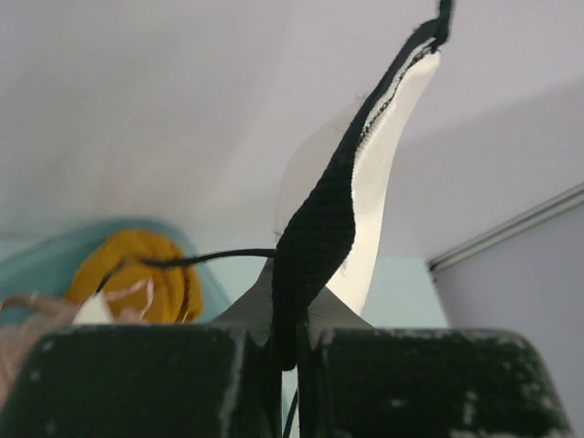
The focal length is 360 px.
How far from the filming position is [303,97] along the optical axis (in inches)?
13.37

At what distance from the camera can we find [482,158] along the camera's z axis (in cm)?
51.6

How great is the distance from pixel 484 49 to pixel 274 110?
20.9 centimetres

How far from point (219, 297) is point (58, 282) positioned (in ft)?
0.711

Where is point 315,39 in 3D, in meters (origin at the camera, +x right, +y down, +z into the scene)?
(0.018, -0.143, 0.288)

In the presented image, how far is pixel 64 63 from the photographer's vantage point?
0.857 ft

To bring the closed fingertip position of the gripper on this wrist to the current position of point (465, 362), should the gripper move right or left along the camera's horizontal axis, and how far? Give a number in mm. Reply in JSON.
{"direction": "right", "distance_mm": 18}

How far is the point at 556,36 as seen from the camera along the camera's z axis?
34.3 centimetres

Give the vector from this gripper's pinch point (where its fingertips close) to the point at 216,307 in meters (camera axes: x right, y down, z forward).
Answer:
(-0.109, 0.115, 0.363)

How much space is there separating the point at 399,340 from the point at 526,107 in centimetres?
50.7

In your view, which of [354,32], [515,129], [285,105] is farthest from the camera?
[515,129]

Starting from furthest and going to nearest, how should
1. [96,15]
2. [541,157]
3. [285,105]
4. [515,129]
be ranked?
[541,157]
[515,129]
[285,105]
[96,15]

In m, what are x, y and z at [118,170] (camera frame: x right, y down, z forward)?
(-0.183, -0.048, 0.372)

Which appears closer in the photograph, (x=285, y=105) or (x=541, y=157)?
(x=285, y=105)

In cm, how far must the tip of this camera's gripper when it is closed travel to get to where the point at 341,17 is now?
21.8

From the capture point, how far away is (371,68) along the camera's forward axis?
0.327 meters

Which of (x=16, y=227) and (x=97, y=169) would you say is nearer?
(x=97, y=169)

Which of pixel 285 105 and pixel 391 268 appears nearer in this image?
pixel 285 105

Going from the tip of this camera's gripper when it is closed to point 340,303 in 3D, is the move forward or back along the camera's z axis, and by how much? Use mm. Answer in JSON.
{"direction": "back", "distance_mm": 57}

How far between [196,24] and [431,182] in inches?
16.18

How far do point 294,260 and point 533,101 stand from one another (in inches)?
18.55

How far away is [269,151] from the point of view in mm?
397

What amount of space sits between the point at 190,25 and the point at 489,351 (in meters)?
0.285

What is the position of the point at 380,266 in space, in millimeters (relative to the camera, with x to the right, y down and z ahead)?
(204, 118, 825)

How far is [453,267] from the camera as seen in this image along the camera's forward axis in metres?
0.899

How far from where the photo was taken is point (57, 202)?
1.296 feet

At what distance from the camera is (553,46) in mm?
355
